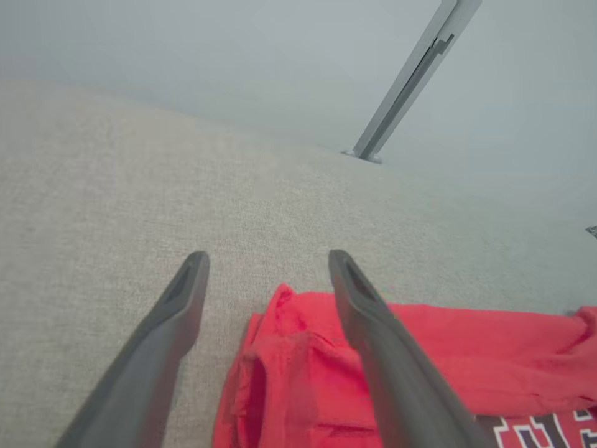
> Determine the distance from the garment @ (499, 354) to the surface at (134, 23).
About 611 mm apart.
> Determine the distance from the surface at (123, 146) to the surface at (340, 37).
About 461 mm apart.
> Determine the distance from the surface at (466, 311) to the surface at (307, 164).
About 193 mm apart.
> Determine the distance from the surface at (308, 134) to the surface at (47, 193).
About 549 mm apart.
> Please report the distance between the lens and the garment @ (499, 354).
205 mm from the camera.
> Depth estimate for the surface at (47, 193), please.
175 mm, roughly.
